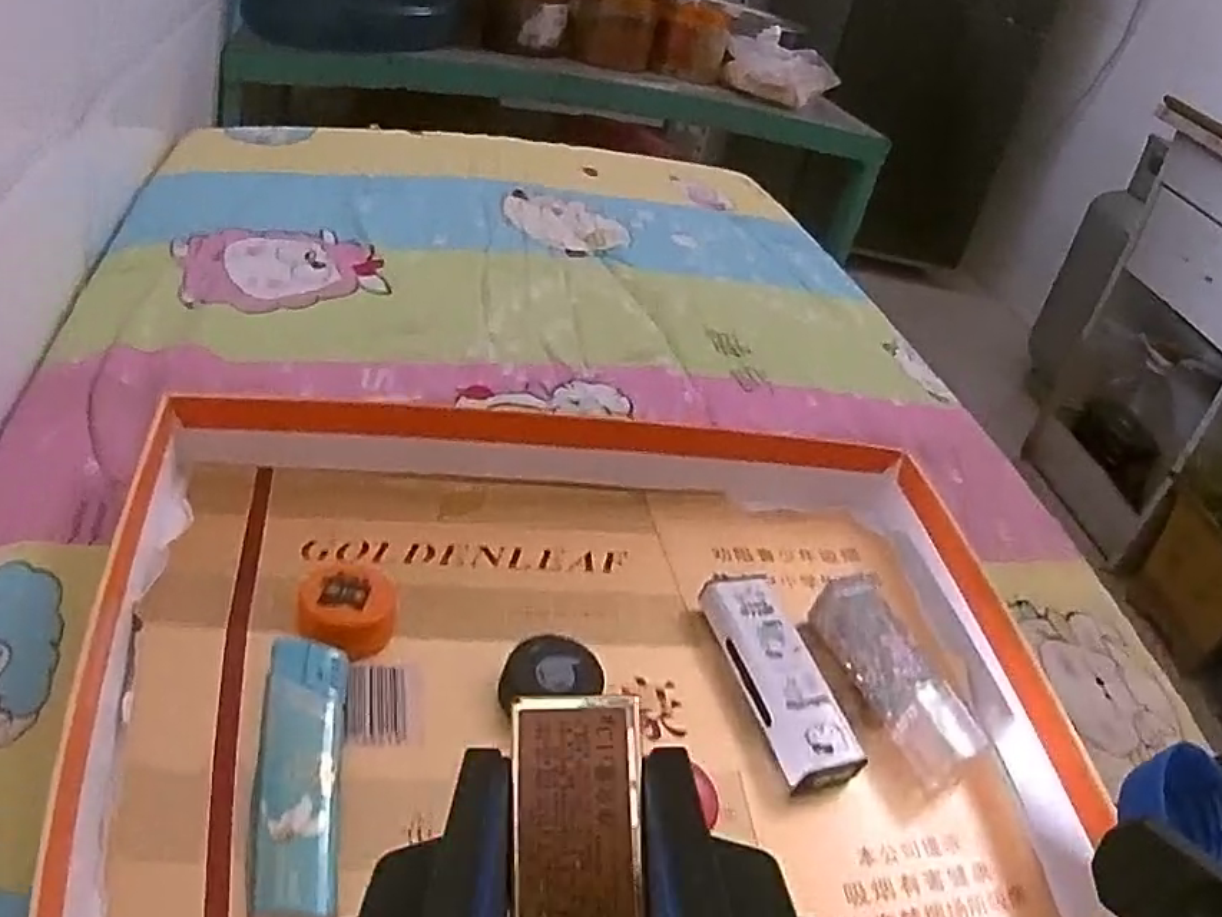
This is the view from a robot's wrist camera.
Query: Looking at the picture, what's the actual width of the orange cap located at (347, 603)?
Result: 0.029 metres
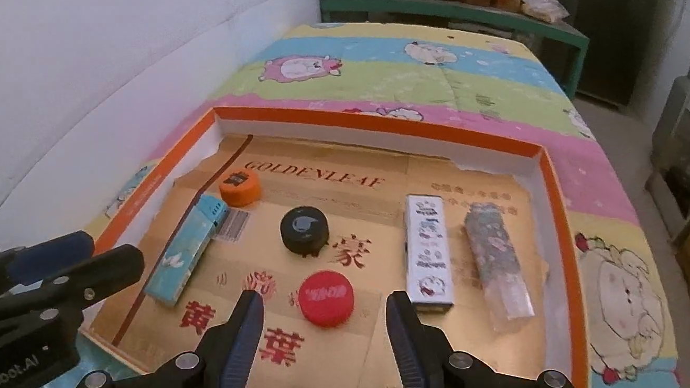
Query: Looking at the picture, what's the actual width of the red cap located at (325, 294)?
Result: 0.029 metres
